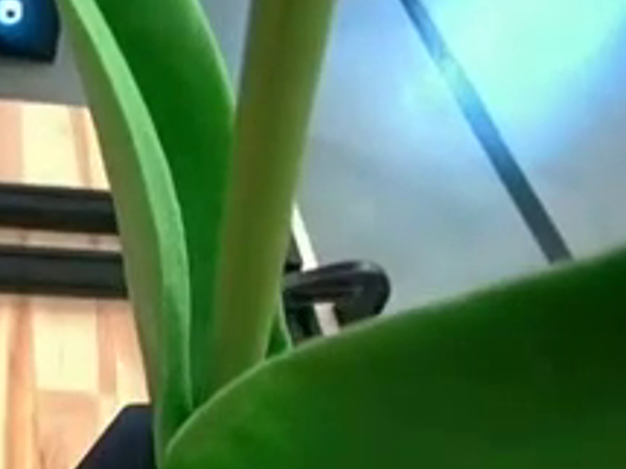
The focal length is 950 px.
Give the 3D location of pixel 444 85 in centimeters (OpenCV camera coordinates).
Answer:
(31.7, -37.8, 256.1)

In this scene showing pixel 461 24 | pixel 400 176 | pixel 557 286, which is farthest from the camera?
pixel 461 24

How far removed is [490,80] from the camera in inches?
105.17

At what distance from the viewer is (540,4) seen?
312.2cm

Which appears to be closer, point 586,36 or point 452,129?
point 452,129

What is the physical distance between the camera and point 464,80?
8.594ft

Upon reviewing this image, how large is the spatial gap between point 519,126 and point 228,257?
2513 millimetres

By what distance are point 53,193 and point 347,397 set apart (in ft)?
1.629

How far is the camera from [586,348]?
6.5 cm

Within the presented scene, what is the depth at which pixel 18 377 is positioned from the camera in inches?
18.05

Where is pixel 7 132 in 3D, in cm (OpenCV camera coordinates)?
(-20.0, -6.8, 59.3)

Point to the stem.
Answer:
(278, 100)

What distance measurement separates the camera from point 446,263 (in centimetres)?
202.4

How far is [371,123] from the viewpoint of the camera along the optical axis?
2328 mm

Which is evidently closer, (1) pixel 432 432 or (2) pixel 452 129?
(1) pixel 432 432

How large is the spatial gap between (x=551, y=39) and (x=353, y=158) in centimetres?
103.7

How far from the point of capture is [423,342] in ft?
0.225
